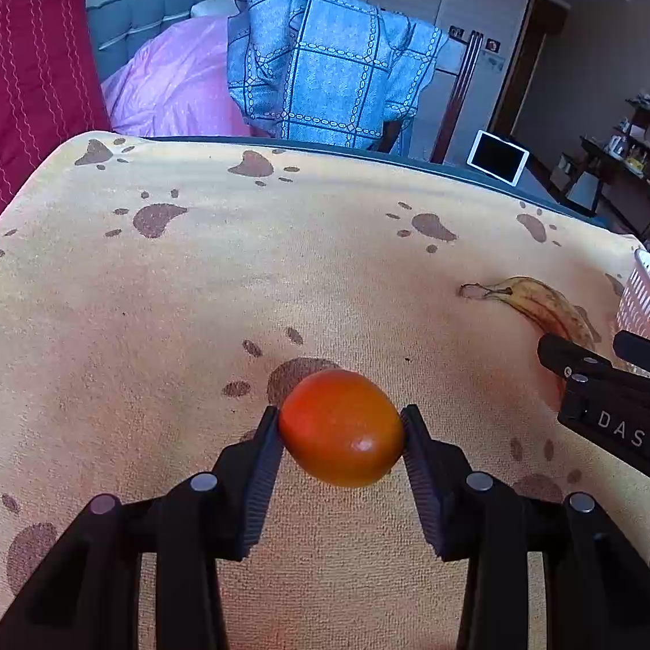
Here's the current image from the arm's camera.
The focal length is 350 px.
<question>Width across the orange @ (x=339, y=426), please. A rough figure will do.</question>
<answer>Side to side, the width of the orange @ (x=339, y=426) is about 39 millimeters.</answer>
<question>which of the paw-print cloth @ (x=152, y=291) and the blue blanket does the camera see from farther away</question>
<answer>Measured from the camera, the farther of the paw-print cloth @ (x=152, y=291) and the blue blanket is the blue blanket.</answer>
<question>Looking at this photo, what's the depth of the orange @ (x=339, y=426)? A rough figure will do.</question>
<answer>From the lens, the orange @ (x=339, y=426) is about 99 millimeters away.</answer>
